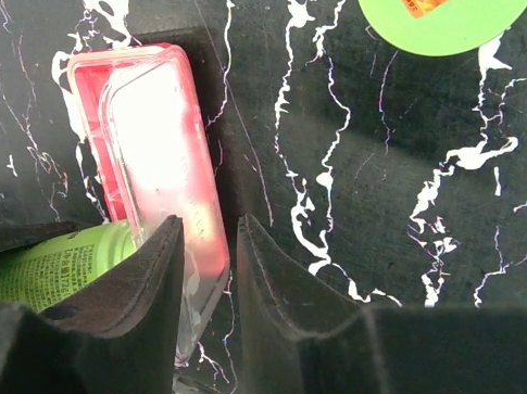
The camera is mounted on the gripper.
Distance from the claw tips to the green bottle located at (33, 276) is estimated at 0.108 m.
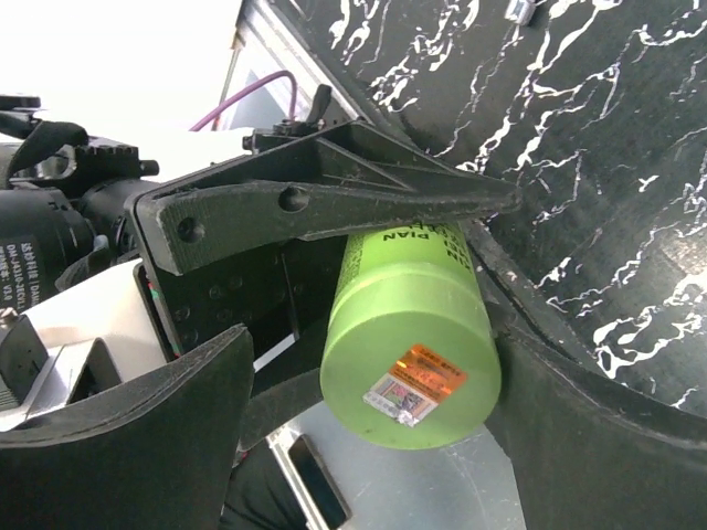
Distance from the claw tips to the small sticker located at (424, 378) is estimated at 0.028 m.
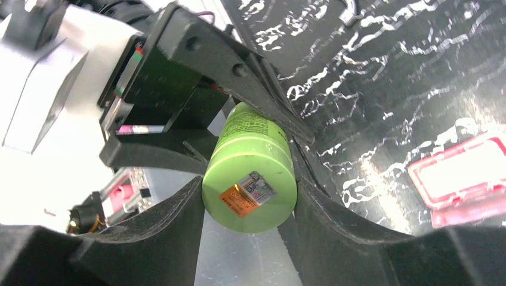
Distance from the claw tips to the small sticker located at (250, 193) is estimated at 0.017 m.
